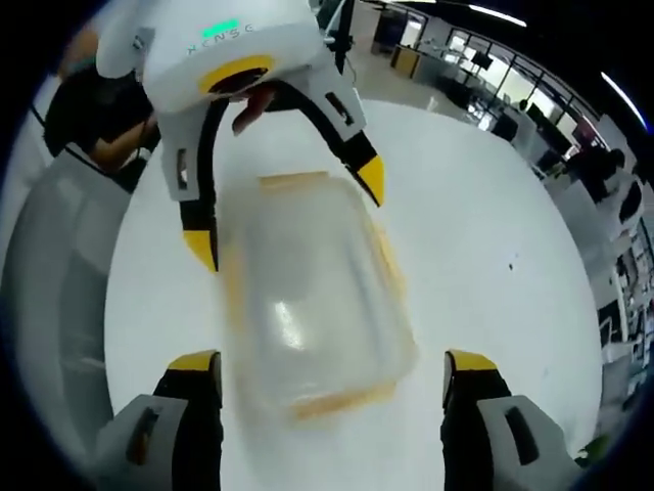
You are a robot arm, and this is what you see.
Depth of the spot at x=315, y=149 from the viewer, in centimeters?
about 31.6 cm

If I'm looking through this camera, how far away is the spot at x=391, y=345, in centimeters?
about 19.3 cm

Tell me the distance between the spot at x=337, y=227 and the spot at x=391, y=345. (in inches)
about 5.6 in

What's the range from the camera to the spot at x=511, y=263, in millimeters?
about 274 mm

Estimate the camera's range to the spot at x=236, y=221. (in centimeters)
about 23.4 cm

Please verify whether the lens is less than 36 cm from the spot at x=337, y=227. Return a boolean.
true

